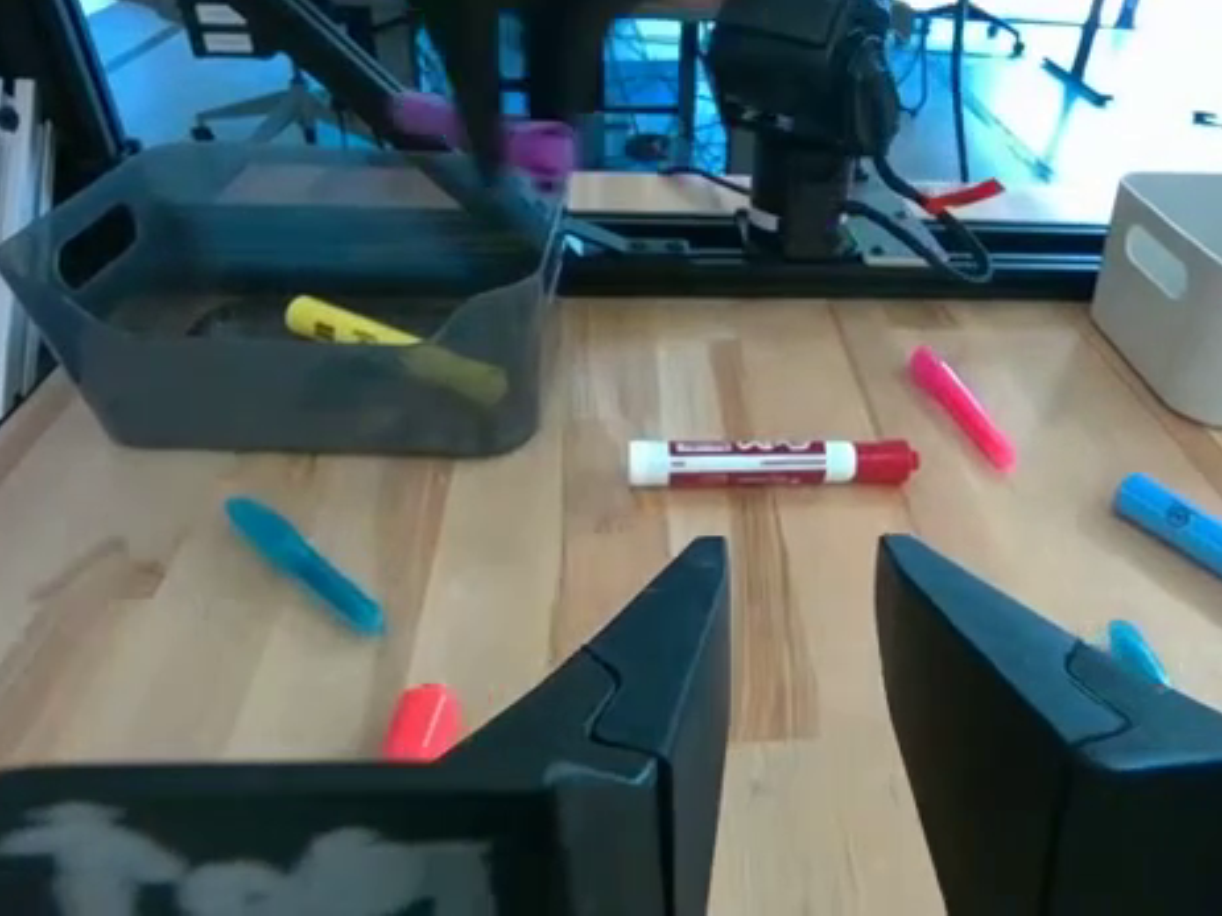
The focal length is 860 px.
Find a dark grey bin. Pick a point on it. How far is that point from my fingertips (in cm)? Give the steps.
Where the fingertips would meet: pixel (818, 580), depth ≈ 10.9 cm
Dark grey bin: pixel (157, 270), depth ≈ 40.1 cm
Forward = object depth - fingertip depth = 40.1 - 10.9 = 29.2 cm
Right of the fingertips ≈ -28.3 cm
Down from the fingertips ≈ -9.5 cm
Straight-line distance = √(forward² + right² + down²) = √(29.2² + (-28.3)² + (-9.5)²) = 41.8 cm
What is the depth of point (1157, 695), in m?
0.067
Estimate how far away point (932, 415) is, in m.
0.410
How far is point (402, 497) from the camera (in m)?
0.339
